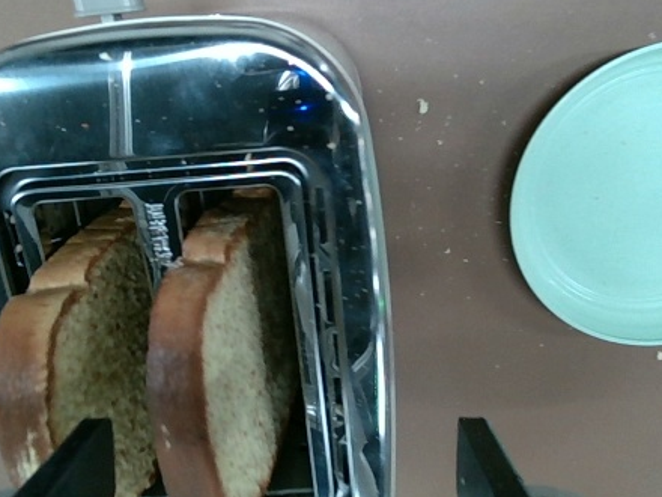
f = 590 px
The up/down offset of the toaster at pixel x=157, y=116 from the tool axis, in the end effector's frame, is 9.0 cm up.
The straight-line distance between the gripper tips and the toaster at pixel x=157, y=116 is 10.5 cm.
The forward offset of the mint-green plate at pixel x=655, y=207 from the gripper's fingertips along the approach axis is 22.0 cm.
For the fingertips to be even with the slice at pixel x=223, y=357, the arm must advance 2.6 cm.
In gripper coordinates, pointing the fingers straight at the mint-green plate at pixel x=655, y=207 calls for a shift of 22.7 cm right and 4.5 cm up.
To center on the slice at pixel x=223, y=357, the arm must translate left.
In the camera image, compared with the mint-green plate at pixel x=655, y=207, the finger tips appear lower.
